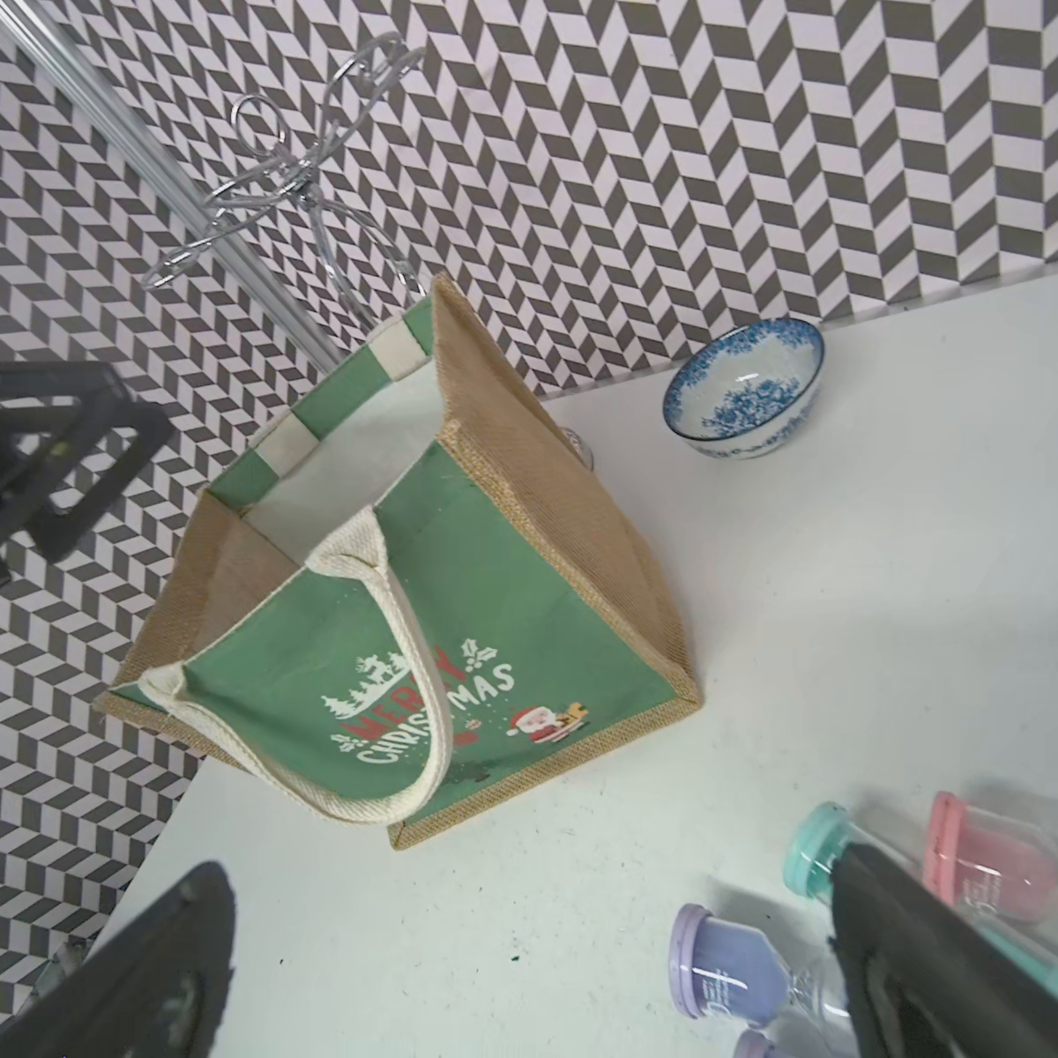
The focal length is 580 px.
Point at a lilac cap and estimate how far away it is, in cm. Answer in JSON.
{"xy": [690, 916], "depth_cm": 27.6}
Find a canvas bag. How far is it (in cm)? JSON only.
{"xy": [413, 629], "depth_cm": 27.0}
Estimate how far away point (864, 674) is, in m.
0.329
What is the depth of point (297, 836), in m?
0.512
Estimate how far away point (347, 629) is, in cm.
28.0
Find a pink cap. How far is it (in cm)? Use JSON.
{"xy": [949, 806], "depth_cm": 24.7}
